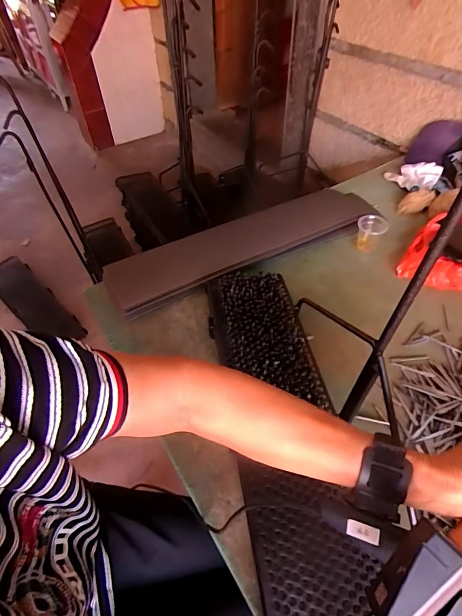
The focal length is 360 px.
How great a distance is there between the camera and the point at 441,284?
73.9cm

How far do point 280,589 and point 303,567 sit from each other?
0.107ft

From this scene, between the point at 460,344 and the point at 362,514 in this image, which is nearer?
the point at 362,514

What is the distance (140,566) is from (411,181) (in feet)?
3.464

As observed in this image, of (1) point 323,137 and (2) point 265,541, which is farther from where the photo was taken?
(1) point 323,137

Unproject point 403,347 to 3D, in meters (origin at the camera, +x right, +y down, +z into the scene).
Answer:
(0.311, 0.072, 0.656)

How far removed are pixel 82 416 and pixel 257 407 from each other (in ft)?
0.463

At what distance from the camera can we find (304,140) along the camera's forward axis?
4.634ft

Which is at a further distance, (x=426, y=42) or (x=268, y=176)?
(x=268, y=176)

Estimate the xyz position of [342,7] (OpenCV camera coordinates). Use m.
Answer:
(0.350, -0.947, 1.142)

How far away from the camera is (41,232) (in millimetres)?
1741

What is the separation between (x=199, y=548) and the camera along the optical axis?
50.6 cm

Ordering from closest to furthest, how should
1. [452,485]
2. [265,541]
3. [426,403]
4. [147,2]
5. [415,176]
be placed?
[452,485]
[265,541]
[426,403]
[415,176]
[147,2]

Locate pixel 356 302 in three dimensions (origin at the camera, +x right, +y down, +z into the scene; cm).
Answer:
(25.2, -1.0, 73.2)

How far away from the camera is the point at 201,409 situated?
0.312 meters

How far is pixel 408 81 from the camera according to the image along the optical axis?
1.097m

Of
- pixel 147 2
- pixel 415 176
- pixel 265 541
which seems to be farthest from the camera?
pixel 147 2

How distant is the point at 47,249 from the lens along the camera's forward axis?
172.8cm

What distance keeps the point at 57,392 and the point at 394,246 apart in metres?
0.807

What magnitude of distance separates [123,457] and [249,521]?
2.582ft

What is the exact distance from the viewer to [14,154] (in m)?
2.140

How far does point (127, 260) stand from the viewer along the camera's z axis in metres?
0.760

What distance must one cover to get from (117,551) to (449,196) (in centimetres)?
96.2
